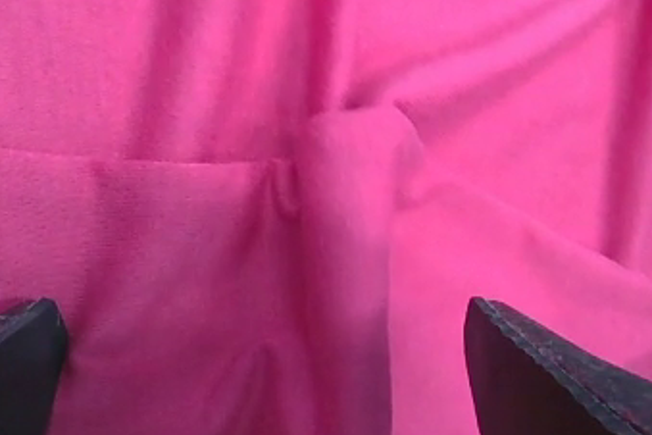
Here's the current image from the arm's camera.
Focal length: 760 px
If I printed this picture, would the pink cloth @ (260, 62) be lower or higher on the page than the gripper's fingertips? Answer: higher
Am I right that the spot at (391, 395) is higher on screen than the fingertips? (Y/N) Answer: N
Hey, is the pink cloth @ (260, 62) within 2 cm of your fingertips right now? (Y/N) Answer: N
